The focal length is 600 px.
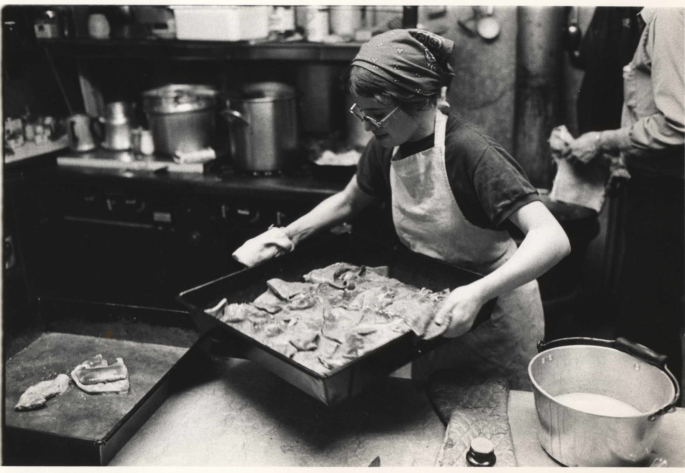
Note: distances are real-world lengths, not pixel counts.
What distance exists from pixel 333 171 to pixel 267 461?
2.12 metres

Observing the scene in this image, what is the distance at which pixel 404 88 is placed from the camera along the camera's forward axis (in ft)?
6.06

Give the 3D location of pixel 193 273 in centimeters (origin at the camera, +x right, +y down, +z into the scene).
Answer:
(-93, 23, 372)

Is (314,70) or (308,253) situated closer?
(308,253)

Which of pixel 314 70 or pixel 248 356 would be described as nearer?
pixel 248 356

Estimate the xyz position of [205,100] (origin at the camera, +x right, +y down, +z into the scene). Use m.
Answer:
(-0.89, -0.88, 3.89)

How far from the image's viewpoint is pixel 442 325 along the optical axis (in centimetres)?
161

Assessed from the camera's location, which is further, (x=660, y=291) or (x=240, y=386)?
(x=660, y=291)

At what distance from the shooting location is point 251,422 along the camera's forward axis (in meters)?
1.72

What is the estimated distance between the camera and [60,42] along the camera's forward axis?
13.0 ft

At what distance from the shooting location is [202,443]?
1.63m

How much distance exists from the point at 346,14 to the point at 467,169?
7.46 ft

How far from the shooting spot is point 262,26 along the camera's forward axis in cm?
378

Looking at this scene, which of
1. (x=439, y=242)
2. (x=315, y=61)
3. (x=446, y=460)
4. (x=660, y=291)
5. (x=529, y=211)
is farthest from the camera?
(x=315, y=61)

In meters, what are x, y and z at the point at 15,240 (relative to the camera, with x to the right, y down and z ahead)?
(-2.09, 0.03, 3.83)

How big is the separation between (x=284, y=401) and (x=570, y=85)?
3.16 m

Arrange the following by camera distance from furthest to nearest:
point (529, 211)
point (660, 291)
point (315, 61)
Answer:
point (315, 61), point (660, 291), point (529, 211)

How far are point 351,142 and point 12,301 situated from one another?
2.29 metres

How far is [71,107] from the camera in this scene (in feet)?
14.6

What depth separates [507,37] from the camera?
12.3ft

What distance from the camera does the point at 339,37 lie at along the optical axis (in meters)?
3.78

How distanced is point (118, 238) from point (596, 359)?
3044 mm

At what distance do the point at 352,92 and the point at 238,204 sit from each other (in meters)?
1.73
